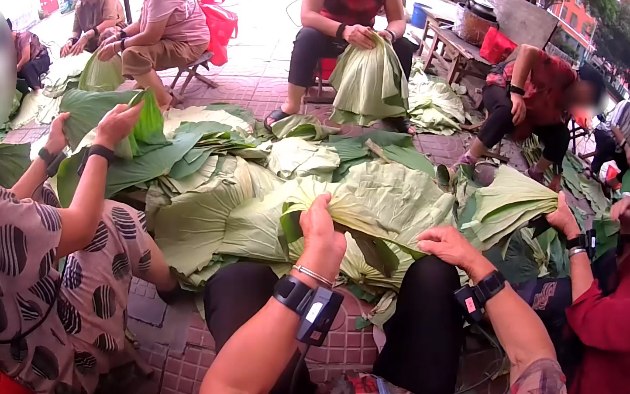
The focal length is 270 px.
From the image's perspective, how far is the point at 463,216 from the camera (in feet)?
2.796

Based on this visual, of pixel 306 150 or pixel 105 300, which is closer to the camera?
pixel 105 300

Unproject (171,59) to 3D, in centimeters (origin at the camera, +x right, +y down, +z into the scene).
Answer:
(-70.4, -67.3, 105.8)

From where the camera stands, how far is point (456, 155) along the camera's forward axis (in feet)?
4.169

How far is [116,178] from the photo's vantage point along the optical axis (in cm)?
54.0

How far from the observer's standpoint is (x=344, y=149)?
39.99 inches

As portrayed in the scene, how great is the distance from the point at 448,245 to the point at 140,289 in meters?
0.877

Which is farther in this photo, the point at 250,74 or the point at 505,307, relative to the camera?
the point at 250,74

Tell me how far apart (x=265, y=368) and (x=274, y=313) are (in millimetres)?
73

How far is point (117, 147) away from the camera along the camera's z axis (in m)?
0.503

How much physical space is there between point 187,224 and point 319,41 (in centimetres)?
87.3

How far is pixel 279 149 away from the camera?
38.96 inches

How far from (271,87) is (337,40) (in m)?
0.642

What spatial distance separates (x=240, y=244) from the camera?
2.529 feet

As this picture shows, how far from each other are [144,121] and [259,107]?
79.4cm

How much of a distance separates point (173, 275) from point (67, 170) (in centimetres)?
40.6

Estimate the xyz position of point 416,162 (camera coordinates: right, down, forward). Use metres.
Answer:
(0.386, -0.125, 0.960)

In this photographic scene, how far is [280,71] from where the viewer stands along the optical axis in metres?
1.630

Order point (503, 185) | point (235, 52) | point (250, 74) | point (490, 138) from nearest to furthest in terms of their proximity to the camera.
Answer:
point (503, 185), point (490, 138), point (250, 74), point (235, 52)

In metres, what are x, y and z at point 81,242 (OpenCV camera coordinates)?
(-0.413, 0.092, 0.339)

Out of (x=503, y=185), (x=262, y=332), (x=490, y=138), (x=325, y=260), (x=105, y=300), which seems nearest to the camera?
(x=262, y=332)

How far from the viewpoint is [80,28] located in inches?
38.49

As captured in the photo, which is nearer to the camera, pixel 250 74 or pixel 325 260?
pixel 325 260
